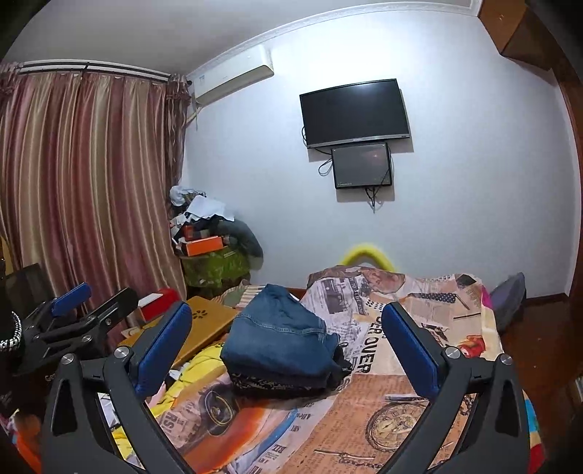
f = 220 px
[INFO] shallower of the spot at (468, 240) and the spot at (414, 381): The spot at (414, 381).
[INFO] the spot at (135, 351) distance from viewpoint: 7.2 cm.
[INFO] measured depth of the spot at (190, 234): 164.8 cm.
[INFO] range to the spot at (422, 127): 115.4 cm.
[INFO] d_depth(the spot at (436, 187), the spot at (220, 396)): 76.6 cm.
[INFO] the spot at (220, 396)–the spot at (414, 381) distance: 54.7 cm.
